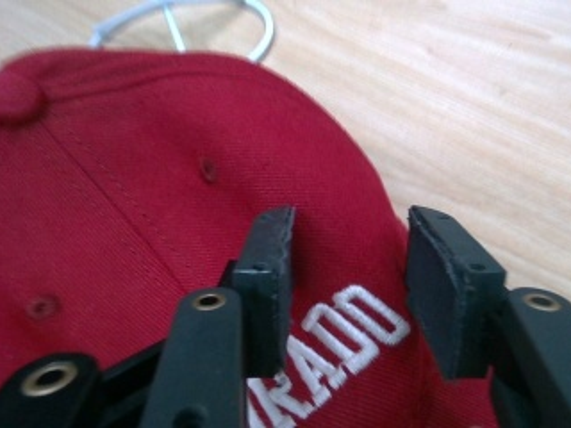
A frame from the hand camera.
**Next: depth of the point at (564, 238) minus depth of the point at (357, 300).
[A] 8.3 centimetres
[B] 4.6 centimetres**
[B] 4.6 centimetres

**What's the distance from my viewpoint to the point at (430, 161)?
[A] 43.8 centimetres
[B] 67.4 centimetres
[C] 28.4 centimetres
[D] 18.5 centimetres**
[D] 18.5 centimetres

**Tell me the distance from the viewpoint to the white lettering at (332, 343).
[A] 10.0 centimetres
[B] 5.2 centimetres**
[A] 10.0 centimetres

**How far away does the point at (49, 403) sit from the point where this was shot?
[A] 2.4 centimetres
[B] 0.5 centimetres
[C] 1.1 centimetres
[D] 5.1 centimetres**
[D] 5.1 centimetres

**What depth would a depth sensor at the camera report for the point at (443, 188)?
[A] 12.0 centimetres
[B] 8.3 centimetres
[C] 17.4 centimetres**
[C] 17.4 centimetres

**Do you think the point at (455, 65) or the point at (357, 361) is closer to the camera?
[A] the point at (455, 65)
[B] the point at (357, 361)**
[B] the point at (357, 361)

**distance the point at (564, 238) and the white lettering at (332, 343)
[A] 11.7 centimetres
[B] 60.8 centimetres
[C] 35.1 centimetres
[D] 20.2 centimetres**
[A] 11.7 centimetres

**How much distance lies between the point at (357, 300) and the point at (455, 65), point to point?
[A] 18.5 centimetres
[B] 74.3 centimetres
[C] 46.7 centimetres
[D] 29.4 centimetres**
[A] 18.5 centimetres

